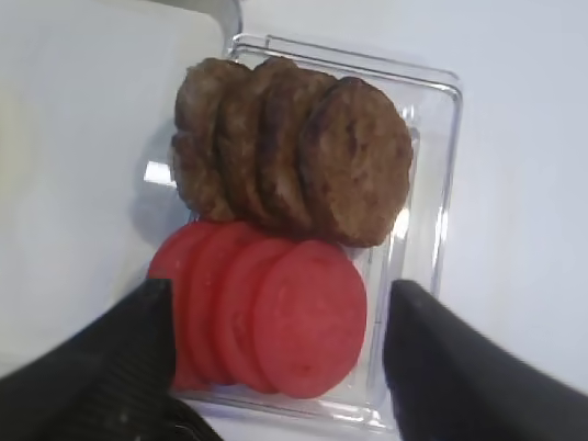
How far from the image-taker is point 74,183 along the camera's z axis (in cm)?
31.7

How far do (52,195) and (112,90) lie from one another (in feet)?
0.243

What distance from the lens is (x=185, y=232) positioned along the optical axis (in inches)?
10.07

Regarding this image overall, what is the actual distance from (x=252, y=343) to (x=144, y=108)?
0.163 metres

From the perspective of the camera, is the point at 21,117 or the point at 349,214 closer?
the point at 349,214

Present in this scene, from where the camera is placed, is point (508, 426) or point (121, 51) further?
point (121, 51)

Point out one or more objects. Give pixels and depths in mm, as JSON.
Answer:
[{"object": "patties", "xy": [292, 148], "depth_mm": 270}]

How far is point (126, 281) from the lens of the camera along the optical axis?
310mm

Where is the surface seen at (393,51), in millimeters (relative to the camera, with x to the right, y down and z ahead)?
(66, -112, 355)

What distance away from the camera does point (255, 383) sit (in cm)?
26.6

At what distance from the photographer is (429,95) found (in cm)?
31.5

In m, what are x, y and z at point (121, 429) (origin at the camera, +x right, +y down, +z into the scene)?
(-0.027, 0.033, 0.085)

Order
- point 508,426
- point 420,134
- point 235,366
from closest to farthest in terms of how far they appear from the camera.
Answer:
1. point 508,426
2. point 235,366
3. point 420,134

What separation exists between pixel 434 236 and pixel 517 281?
0.057 meters

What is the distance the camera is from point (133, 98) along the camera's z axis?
330 mm

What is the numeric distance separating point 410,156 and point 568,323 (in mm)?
140

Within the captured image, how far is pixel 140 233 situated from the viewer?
31.6 cm

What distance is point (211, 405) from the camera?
304 mm
